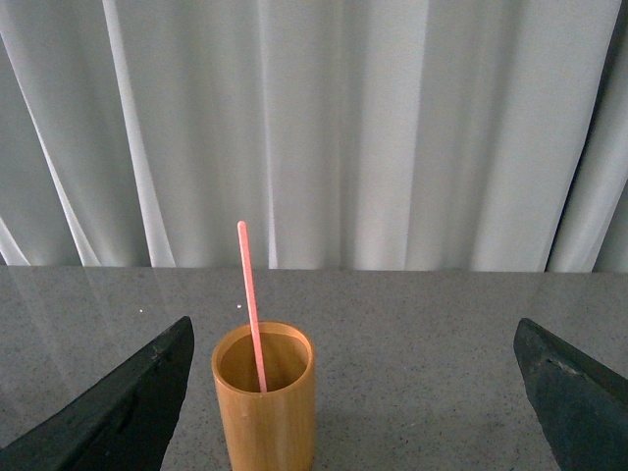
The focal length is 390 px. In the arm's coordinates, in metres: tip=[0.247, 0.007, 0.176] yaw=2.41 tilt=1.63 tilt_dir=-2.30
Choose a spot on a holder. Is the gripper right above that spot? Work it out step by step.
Holder: pixel (266, 399)
Where the gripper would land: below the image
Offset right in the image: about -0.048 m
Offset up in the image: about 0.118 m
Image right, in the arm's axes = (cos(yaw), sin(yaw)) = (cos(2.41), sin(2.41)) = (-0.744, 0.668)
Image up, in the arm's axes = (-sin(yaw), cos(yaw)) = (-0.668, -0.744)
Move = offset right * image right + offset up * image up = -0.048 * (-0.744, 0.668) + 0.118 * (-0.668, -0.744) = (-0.043, -0.120) m
New position = tip + move = (0.247, 0.007) + (-0.043, -0.120) = (0.204, -0.113) m
Length of the move = sqrt((-0.043)^2 + (-0.120)^2) = 0.127 m
Lined up (within 0.02 m)? 0.127 >= 0.02, so no
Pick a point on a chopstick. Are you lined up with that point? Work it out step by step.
Chopstick: pixel (251, 298)
Where the gripper would land: below the image
Offset right in the image: about -0.065 m
Offset up in the image: about 0.191 m
Image right, in the arm's axes = (cos(yaw), sin(yaw)) = (cos(2.41), sin(2.41)) = (-0.744, 0.668)
Image up, in the arm's axes = (-sin(yaw), cos(yaw)) = (-0.668, -0.744)
Move = offset right * image right + offset up * image up = -0.065 * (-0.744, 0.668) + 0.191 * (-0.668, -0.744) = (-0.079, -0.186) m
New position = tip + move = (0.247, 0.007) + (-0.079, -0.186) = (0.168, -0.179) m
Length of the move = sqrt((-0.079)^2 + (-0.186)^2) = 0.202 m
Lined up (within 0.02 m)? 0.202 >= 0.02, so no
